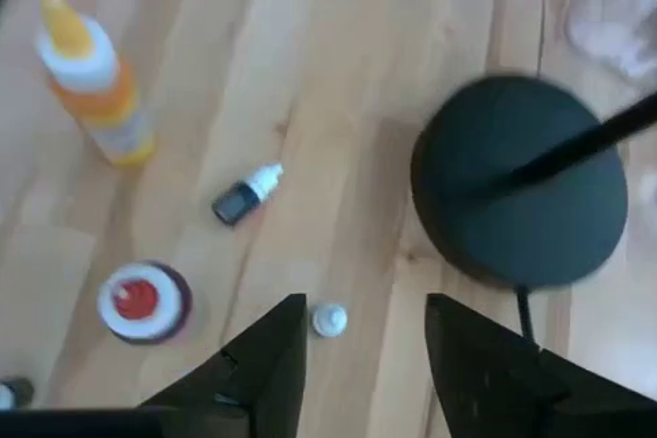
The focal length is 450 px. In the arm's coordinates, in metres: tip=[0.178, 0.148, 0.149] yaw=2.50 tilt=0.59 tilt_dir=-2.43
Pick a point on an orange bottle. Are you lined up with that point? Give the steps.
Orange bottle: pixel (93, 82)
Spot straight below the gripper: (313, 331)
Gap right in the picture ≈ -0.103 m
Gap up in the picture ≈ 0.098 m
Picture right, in the arm's axes = (cos(yaw), sin(yaw)) = (cos(2.50), sin(2.50)) = (-0.801, 0.598)
Picture up, in the arm's axes = (-sin(yaw), cos(yaw)) = (-0.598, -0.801)
Move = gap right * picture right + gap up * picture up = -0.103 * (-0.801, 0.598) + 0.098 * (-0.598, -0.801) = (0.024, -0.140) m
New position = tip + move = (0.178, 0.148) + (0.024, -0.140) = (0.202, 0.008) m
Distance to move = sqrt(0.024^2 + (-0.140)^2) = 0.142 m
Lined up (within 0.02 m)? 0.142 >= 0.02, so no
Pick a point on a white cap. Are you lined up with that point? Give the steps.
White cap: pixel (261, 181)
Spot straight below the gripper: (313, 331)
Gap right in the picture ≈ -0.034 m
Gap up in the picture ≈ 0.087 m
Picture right, in the arm's axes = (cos(yaw), sin(yaw)) = (cos(2.50), sin(2.50)) = (-0.801, 0.598)
Picture up, in the arm's axes = (-sin(yaw), cos(yaw)) = (-0.598, -0.801)
Move = gap right * picture right + gap up * picture up = -0.034 * (-0.801, 0.598) + 0.087 * (-0.598, -0.801) = (-0.025, -0.090) m
New position = tip + move = (0.178, 0.148) + (-0.025, -0.090) = (0.153, 0.058) m
Distance to move = sqrt((-0.025)^2 + (-0.090)^2) = 0.093 m
Lined up (within 0.02 m)? 0.093 >= 0.02, so no
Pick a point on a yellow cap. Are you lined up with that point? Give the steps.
Yellow cap: pixel (65, 25)
Spot straight below the gripper: (313, 331)
Gap right in the picture ≈ -0.106 m
Gap up in the picture ≈ 0.109 m
Picture right, in the arm's axes = (cos(yaw), sin(yaw)) = (cos(2.50), sin(2.50)) = (-0.801, 0.598)
Picture up, in the arm's axes = (-sin(yaw), cos(yaw)) = (-0.598, -0.801)
Move = gap right * picture right + gap up * picture up = -0.106 * (-0.801, 0.598) + 0.109 * (-0.598, -0.801) = (0.020, -0.151) m
New position = tip + move = (0.178, 0.148) + (0.020, -0.151) = (0.198, -0.003) m
Distance to move = sqrt(0.020^2 + (-0.151)^2) = 0.152 m
Lined up (within 0.02 m)? 0.152 >= 0.02, so no
